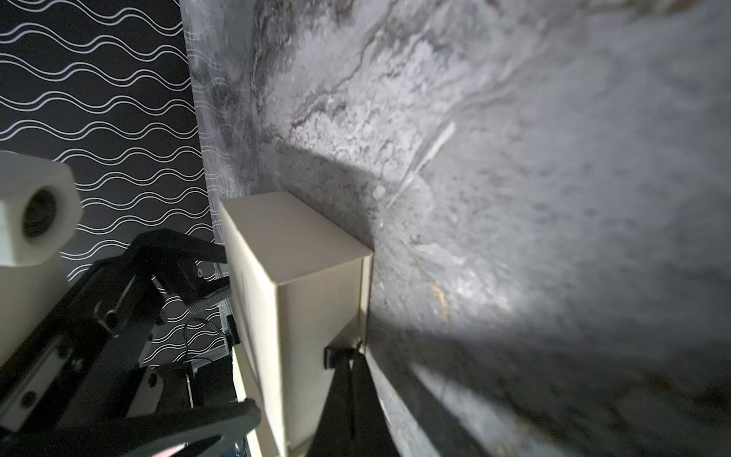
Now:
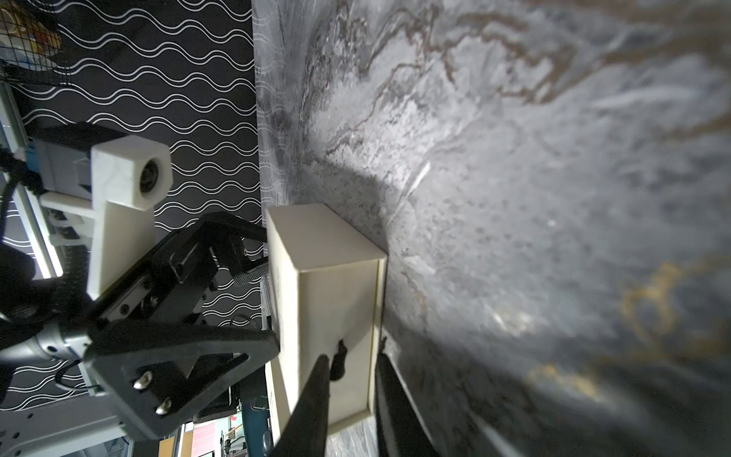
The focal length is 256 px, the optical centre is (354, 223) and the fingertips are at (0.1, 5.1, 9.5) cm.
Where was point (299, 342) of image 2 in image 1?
[280, 361]
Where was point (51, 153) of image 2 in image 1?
out of view
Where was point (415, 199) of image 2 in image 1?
[430, 172]
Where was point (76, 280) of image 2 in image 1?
out of view
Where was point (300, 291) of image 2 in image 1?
[280, 306]
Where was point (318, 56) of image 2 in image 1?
[272, 2]
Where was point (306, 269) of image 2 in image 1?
[285, 280]
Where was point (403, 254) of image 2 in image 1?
[413, 242]
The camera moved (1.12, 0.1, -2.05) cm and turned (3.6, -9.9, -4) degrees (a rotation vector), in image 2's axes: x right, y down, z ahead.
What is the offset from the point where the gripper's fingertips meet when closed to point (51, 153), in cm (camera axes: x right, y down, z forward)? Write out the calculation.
Same point in image 1: out of view, so can't triangulate
Estimated depth ≈ 12.6 cm
Right of the camera ≈ -15.0 cm
Down from the camera ≈ -3.2 cm
Offset = (right, down, depth) − fingertips = (-15.0, -3.2, 12.6) − (0.1, 5.1, 9.5) = (-15.1, -8.3, 3.1) cm
Would the fingertips close on that exact spot? no
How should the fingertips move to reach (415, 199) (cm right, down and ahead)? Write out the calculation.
Same point in image 1: (430, 172)
Lens distortion: small
Corrected for the turn = (430, 172) rotated by (-3.6, 9.9, 4) degrees = (483, 193)
Disparity in x = 483 − 415 = 68 px
Pixels from centre = 483 − 354 = 129 px
Depth = (focal length × move right − pixels from centre × move ahead) / disparity = (256 × 1.12 − 129 × (-2.05)) / 68 = (286.72 − (-264.45)) / 68 = 551.17 / 68 = 8.1 cm
Right of the camera = (x − centre x) × depth / focal length = (415 − 354) × 8.1 / 256 = 1.9 cm
Down from the camera = (y − centre y) × depth / focal length = (199 − 223) × 8.1 / 256 = -0.8 cm
Offset = (right, down, depth) − fingertips = (1.9, -0.8, 8.1) − (0.1, 5.1, 9.5) = (1.8, -5.9, -1.4) cm
Would the fingertips close on that exact spot? no
